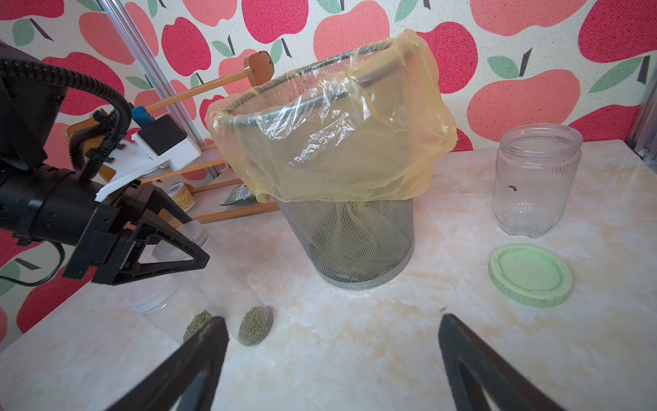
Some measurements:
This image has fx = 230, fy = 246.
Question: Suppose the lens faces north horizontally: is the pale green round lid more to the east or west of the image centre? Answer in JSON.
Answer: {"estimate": "east"}

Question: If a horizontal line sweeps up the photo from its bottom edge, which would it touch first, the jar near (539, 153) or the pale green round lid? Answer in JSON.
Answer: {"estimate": "the pale green round lid"}

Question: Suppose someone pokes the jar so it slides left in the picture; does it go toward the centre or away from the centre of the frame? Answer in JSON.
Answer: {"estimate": "toward the centre"}

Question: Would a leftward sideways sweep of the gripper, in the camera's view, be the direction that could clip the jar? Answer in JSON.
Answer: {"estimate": "no"}

